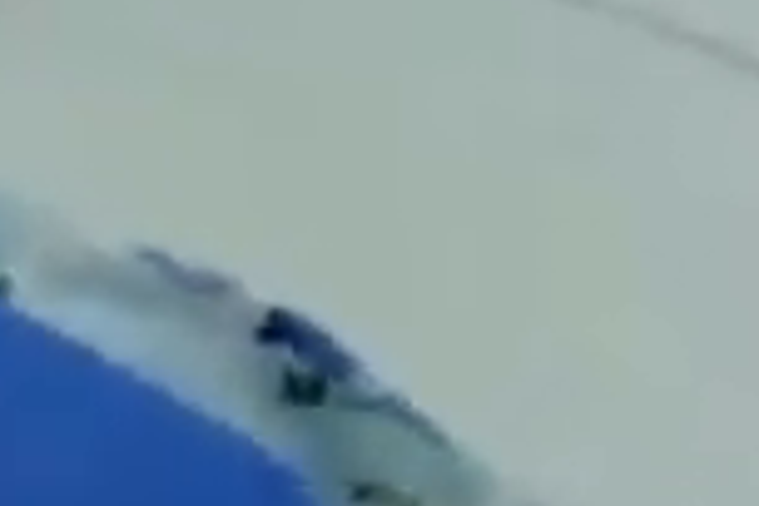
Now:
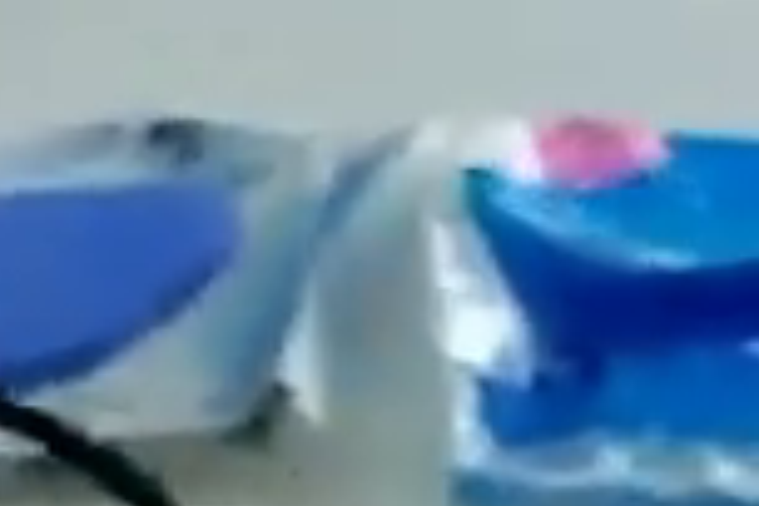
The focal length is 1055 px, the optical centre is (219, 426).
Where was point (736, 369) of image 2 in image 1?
out of view
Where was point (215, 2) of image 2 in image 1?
[401, 136]
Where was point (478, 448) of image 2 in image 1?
out of view
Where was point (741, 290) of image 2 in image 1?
out of view
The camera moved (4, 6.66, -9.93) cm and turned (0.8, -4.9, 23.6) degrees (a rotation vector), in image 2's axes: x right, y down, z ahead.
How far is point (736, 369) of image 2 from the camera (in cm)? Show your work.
Match in image 1: out of view, so can't triangulate
Estimated depth ≈ 19.0 cm
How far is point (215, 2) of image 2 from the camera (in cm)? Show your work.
Match in image 1: (401, 136)
Lens distortion: too large to triangulate
Estimated depth ≈ 38.3 cm
